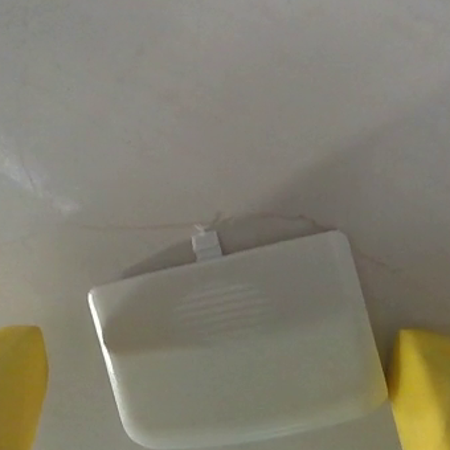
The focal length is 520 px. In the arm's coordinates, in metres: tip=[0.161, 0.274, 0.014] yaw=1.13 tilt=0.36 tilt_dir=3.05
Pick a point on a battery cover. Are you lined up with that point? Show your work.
Battery cover: at (240, 354)
Going straight down, the gripper lands at: (218, 353)
Error right in the picture: about 0.004 m
Error up in the picture: about 0.001 m
Picture right, in the arm's axes = (cos(yaw), sin(yaw)) = (cos(1.13), sin(1.13)) = (0.427, 0.904)
Picture up, in the arm's axes = (-sin(yaw), cos(yaw)) = (-0.904, 0.427)
Move = error right * picture right + error up * picture up = 0.004 * (0.427, 0.904) + 0.001 * (-0.904, 0.427) = (0.001, 0.004) m
Target = tip + move = (0.161, 0.274) + (0.001, 0.004) = (0.162, 0.278) m
Length of the move = sqrt(0.001^2 + 0.004^2) = 0.004 m
Lined up (within 0.02 m)? 0.004 < 0.02, so yes
